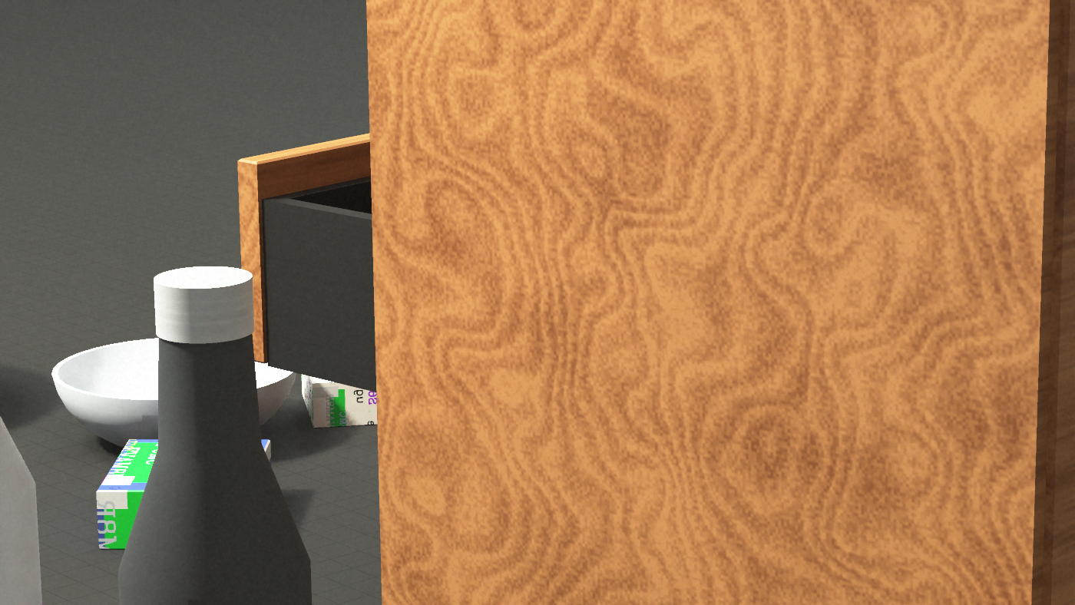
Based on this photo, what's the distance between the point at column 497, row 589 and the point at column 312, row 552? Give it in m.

Around 0.240m.

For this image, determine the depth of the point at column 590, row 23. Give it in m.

Around 1.038m.

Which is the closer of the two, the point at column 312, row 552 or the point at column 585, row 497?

The point at column 585, row 497.

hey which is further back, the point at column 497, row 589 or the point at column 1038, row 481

The point at column 497, row 589.

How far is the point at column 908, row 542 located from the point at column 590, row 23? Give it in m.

Around 0.218m.

